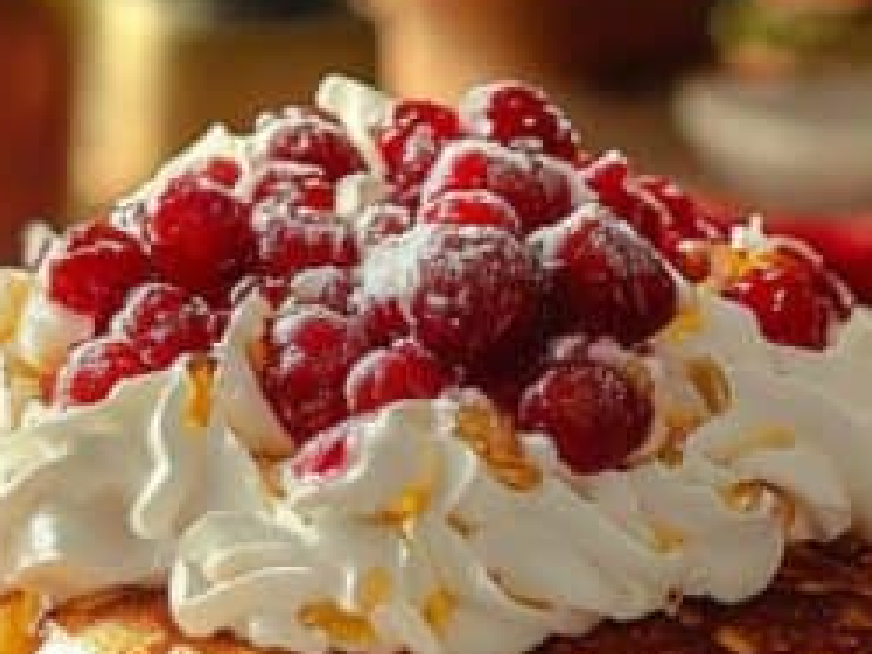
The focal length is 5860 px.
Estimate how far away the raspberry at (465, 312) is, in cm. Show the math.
Endpoints: (473, 226), (473, 381)
True span: about 2.3 cm
Span in pixels = 381 - 226 = 155 px
Distance from the camera = focal length * true span / span in pixels = 5860 * 2.3 / 155 = 87.0 cm
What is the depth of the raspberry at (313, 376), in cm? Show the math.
Endpoints: (319, 306), (295, 445)
True span: about 2.1 cm
Span in pixels = sqrt((319 - 295)^2 + (445 - 306)^2) = 141 px
Distance from the camera = focal length * true span / span in pixels = 5860 * 2.1 / 141 = 87.3 cm
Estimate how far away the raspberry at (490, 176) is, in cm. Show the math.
Endpoints: (421, 187), (575, 207)
True span: about 2.3 cm
Span in pixels = sqrt((575 - 421)^2 + (207 - 187)^2) = 155 px
Distance from the camera = focal length * true span / span in pixels = 5860 * 2.3 / 155 = 87.0 cm
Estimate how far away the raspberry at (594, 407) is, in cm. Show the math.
Endpoints: (518, 407), (655, 407)
True span: about 2.0 cm
Span in pixels = 655 - 518 = 137 px
Distance from the camera = focal length * true span / span in pixels = 5860 * 2.0 / 137 = 85.5 cm
